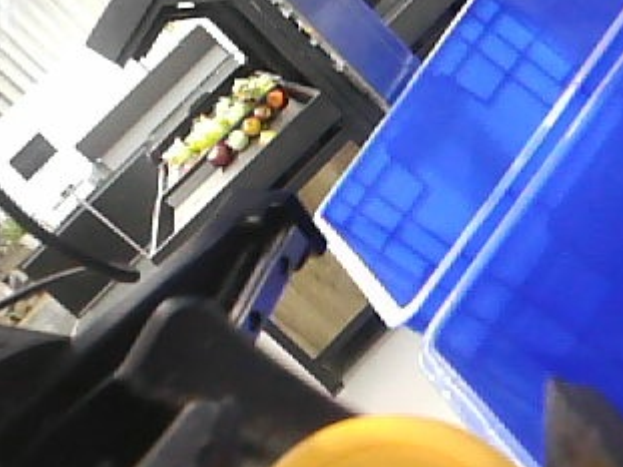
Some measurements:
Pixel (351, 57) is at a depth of 1052 mm.
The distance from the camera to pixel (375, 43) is 1053 mm.
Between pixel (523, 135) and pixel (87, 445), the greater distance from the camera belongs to pixel (523, 135).
